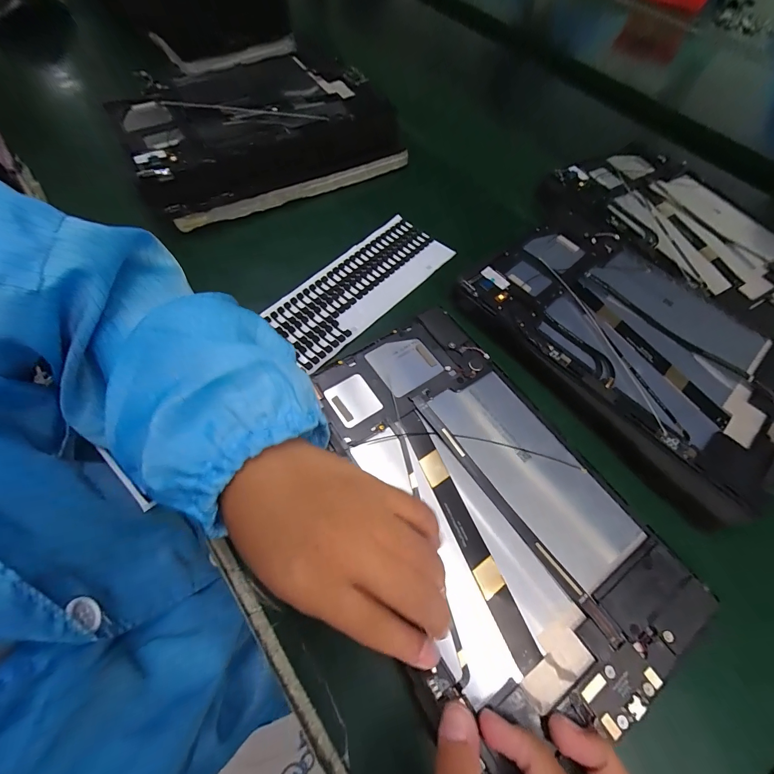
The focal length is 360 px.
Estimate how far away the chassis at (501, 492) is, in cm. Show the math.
Opposite edges: (316, 375), (642, 718)
Actual span ≈ 27.8 cm
Span in pixels = √((642 - 316)² + (718 - 375)²) = 473 px
Depth = focal length · actual span / span in pixels = 360 · 27.8 / 473 = 21.2 cm
